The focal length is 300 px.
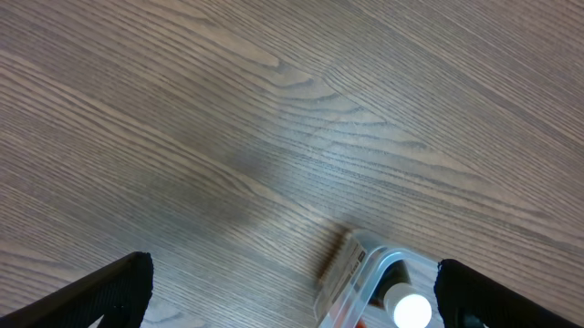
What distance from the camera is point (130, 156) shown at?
0.292 m

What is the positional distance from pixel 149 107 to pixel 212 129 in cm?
6.4

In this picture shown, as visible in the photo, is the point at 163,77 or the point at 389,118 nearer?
the point at 163,77

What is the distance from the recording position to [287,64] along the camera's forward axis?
12.03 inches

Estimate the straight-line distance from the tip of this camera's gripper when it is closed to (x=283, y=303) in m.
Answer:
0.258

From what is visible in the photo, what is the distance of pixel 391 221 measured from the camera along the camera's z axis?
33.3cm

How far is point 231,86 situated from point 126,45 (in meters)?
0.106

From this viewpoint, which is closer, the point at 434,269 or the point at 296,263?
the point at 296,263

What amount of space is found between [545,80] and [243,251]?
400 mm

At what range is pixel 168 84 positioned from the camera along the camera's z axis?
0.292m

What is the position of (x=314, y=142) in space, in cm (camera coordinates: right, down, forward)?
(2.2, -2.4, 31.5)

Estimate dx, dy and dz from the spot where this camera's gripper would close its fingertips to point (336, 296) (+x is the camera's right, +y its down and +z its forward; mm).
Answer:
(41, 91, 184)

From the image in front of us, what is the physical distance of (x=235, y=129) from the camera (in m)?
0.304

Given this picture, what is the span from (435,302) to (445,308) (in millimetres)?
307

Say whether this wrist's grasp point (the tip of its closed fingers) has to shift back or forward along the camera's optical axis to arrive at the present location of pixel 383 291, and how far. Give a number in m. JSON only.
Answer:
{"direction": "forward", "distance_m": 0.144}

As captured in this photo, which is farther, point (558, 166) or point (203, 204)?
point (558, 166)

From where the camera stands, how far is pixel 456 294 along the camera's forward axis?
0.275 feet

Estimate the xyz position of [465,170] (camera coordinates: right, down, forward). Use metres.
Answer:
(0.199, 0.007, 0.341)

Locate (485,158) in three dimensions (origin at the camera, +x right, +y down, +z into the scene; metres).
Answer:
(0.225, -0.007, 0.343)

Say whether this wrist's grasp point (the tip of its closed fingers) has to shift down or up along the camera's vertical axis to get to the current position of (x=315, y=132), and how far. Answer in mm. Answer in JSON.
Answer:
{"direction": "up", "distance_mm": 68}

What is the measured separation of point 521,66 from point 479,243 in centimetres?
21.3

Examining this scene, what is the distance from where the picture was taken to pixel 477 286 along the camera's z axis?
0.075 meters

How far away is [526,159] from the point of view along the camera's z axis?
0.350m

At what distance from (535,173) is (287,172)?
0.983 ft

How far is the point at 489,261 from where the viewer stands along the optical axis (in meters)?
0.354
